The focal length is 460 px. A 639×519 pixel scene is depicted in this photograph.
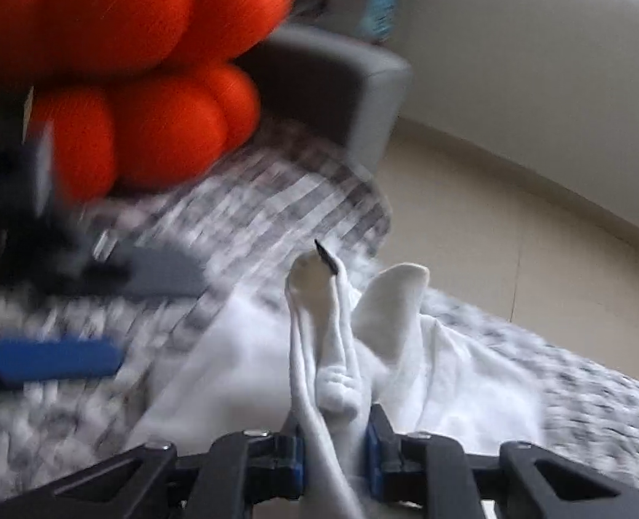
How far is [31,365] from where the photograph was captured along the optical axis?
14.0cm

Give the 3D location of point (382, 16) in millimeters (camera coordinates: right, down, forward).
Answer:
(217, -879, 1471)

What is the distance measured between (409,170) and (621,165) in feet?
3.074

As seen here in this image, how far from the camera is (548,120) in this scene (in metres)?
1.696

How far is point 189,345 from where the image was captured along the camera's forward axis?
250mm

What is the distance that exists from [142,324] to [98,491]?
19.7 centimetres

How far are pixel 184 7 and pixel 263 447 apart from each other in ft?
1.155

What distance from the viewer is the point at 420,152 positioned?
190.4cm

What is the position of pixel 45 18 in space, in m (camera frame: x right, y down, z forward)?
(-0.215, -0.195, 0.277)

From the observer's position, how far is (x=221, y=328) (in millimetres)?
217

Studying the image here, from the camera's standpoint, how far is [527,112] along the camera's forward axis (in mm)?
1721

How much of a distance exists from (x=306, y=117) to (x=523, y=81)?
5.013ft

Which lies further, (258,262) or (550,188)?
(550,188)

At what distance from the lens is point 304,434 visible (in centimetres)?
10.6

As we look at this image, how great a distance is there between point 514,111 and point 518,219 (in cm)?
51.5

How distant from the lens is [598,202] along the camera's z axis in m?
1.726

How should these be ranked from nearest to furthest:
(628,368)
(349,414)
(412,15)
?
(349,414) → (628,368) → (412,15)

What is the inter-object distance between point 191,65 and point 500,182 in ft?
5.468

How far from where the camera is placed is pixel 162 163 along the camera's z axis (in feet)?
1.219

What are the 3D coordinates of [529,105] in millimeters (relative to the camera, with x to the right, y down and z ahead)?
(869, -664, 1704)

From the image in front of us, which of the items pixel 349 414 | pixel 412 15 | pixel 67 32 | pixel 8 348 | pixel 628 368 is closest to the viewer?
pixel 349 414

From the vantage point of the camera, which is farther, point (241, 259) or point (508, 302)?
point (508, 302)

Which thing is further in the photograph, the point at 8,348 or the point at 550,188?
the point at 550,188
